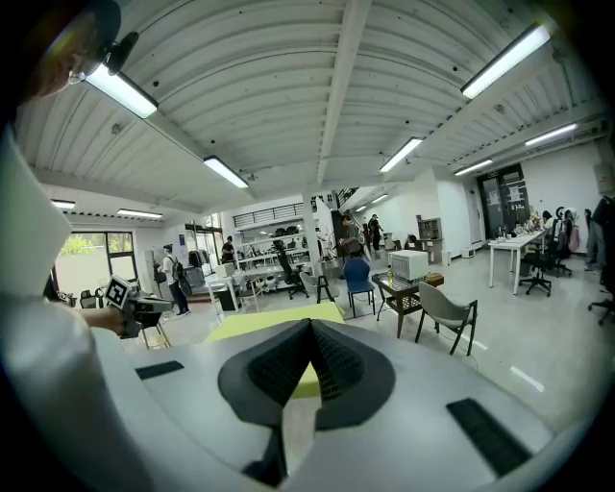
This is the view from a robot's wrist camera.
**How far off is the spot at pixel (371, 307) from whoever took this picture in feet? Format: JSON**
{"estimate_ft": 9.8}

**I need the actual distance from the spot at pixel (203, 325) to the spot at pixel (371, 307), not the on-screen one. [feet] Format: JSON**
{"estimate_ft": 14.0}

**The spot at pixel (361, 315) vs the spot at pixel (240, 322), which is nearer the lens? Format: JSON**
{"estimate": "spot at pixel (240, 322)"}

